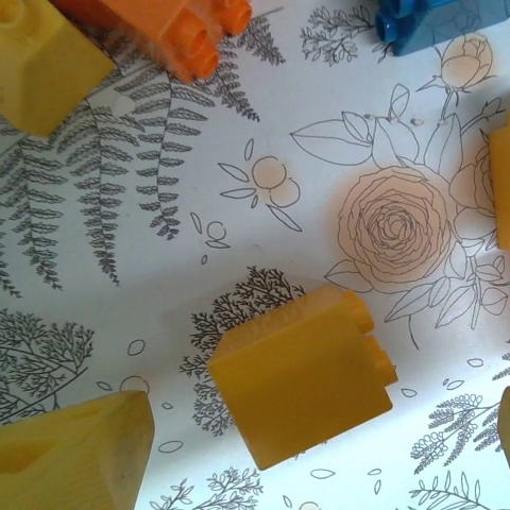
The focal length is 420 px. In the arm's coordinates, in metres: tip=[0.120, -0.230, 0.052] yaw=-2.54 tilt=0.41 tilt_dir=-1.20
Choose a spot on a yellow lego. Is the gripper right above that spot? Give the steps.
Yellow lego: at (301, 374)
Where the gripper would land: (322, 399)
Offset right in the picture ~ -0.005 m
Offset up in the picture ~ 0.006 m
Picture right, in the arm's axes = (cos(yaw), sin(yaw)) = (cos(-2.54), sin(-2.54)) = (-0.824, -0.566)
Picture up, in the arm's axes = (-sin(yaw), cos(yaw)) = (0.566, -0.824)
Move = offset right * picture right + offset up * picture up = -0.005 * (-0.824, -0.566) + 0.006 * (0.566, -0.824) = (0.008, -0.002) m
New position = tip + move = (0.120, -0.230) + (0.008, -0.002) = (0.128, -0.232) m
Distance to move = sqrt(0.008**2 + (-0.002)**2) = 0.008 m
Lined up (within 0.02 m)? 0.008 < 0.02, so yes
